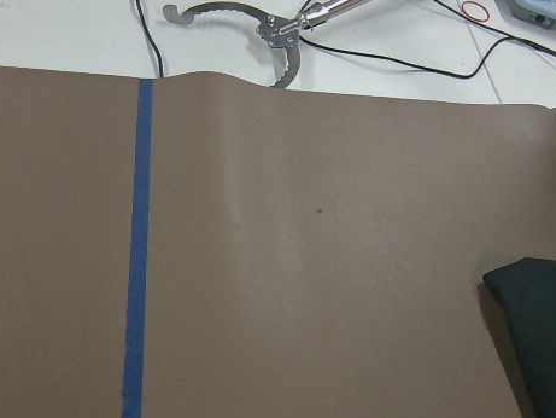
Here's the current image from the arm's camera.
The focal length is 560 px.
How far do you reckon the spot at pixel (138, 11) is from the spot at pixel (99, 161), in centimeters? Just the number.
32
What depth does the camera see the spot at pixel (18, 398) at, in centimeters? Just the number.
29
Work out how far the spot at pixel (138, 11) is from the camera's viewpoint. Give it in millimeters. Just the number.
634
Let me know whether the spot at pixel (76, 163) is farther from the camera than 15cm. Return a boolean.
true
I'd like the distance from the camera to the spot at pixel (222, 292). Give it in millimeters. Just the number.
343
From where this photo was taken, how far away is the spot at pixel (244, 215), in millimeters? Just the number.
378
